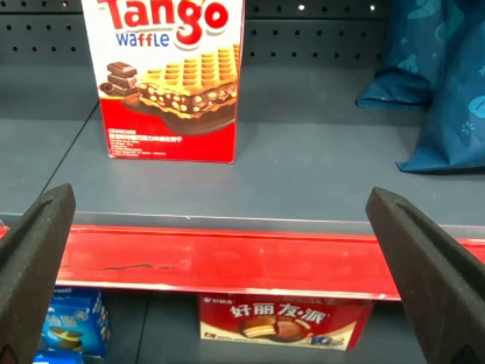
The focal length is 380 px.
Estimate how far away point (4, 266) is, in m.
0.089
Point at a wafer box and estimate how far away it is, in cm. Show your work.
Position in the image: (166, 42)
Edges: (97, 81), (238, 81)
Apparent span = 238 - 97 = 141 px
Physical span ≈ 10.2 cm
Depth = focal length * physical span / apparent span = 380 * 10.2 / 141 = 27.5 cm
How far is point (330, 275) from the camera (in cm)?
24.4
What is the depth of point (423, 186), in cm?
27.1
